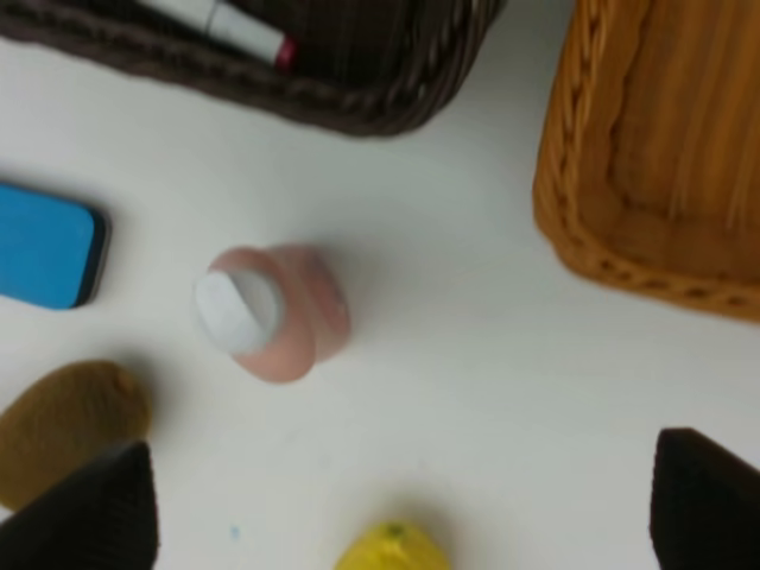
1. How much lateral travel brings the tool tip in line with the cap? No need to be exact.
My estimate is 5 centimeters left.
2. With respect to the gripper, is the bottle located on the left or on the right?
left
